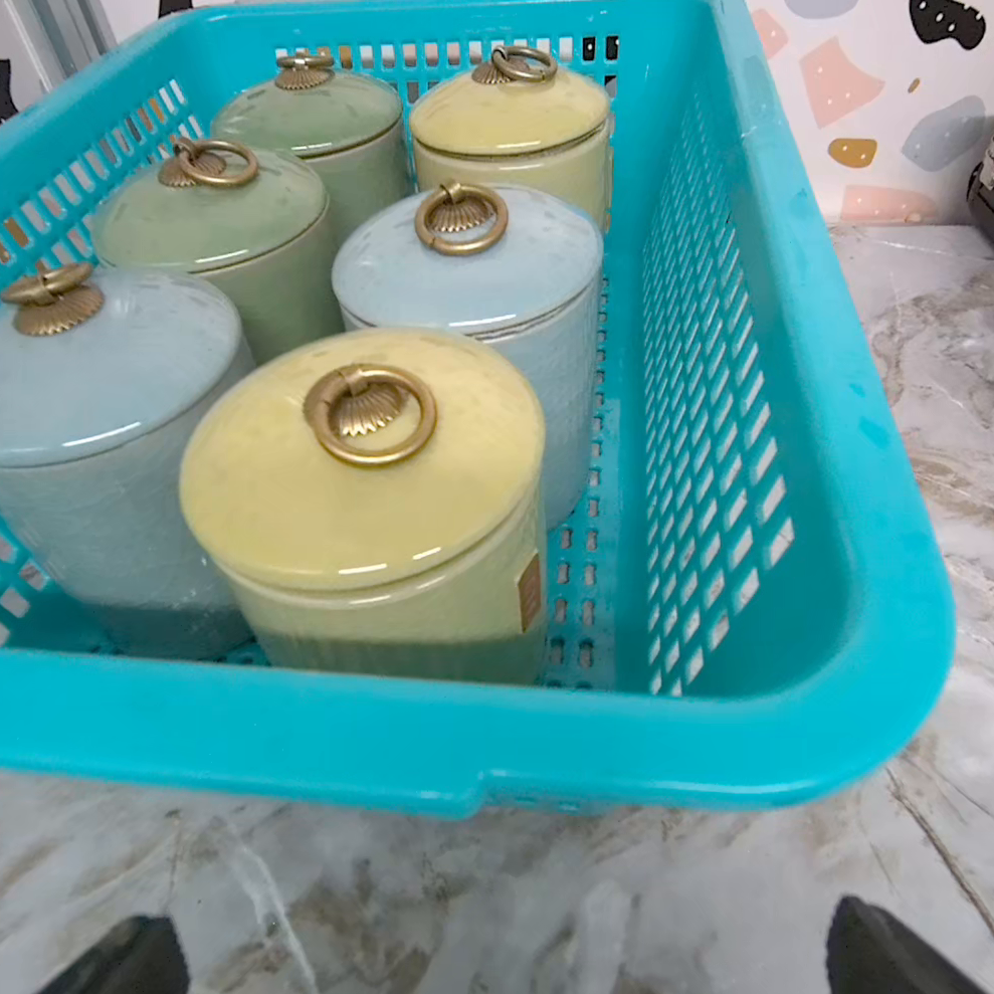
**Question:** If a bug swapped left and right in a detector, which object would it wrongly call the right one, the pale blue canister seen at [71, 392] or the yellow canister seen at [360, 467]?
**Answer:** The pale blue canister

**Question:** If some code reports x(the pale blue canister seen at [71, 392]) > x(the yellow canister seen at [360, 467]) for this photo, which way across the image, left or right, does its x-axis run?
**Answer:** Left

